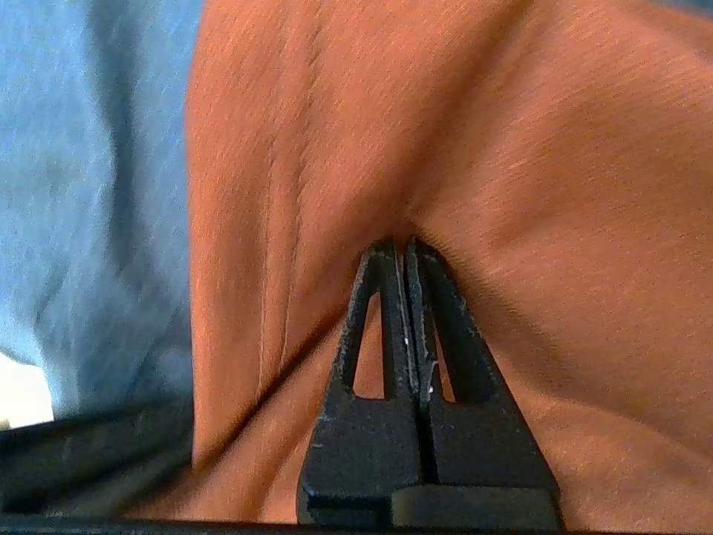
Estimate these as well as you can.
sensor-to-pixel (115, 224) distance: 5.9 in
the sheet @ (29, 148) camera depth: 6.1 in
pixel (134, 47) or pixel (63, 377) farther away: Pixel (63, 377)
